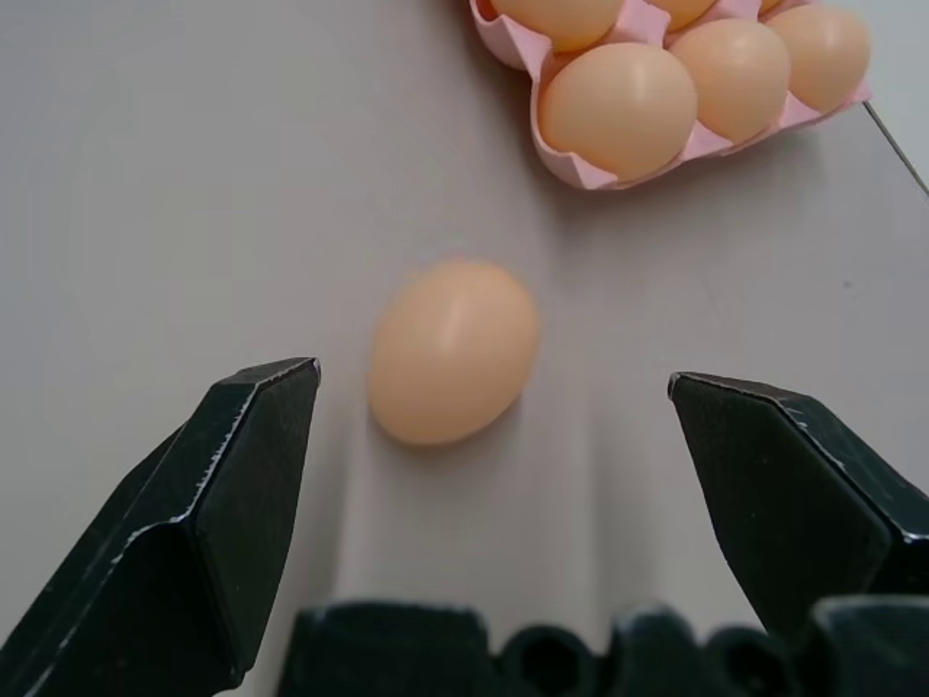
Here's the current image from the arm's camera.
Between the egg at (456, 340) and the pink carton, which is further from where the shot was taken?
the pink carton
Measure how far the egg at (456, 340) and the pink carton at (524, 50) are from each other. No need to be exact.
around 9 centimeters
Find the true width of the egg at (456, 340). No need to be exact.
around 5 centimeters
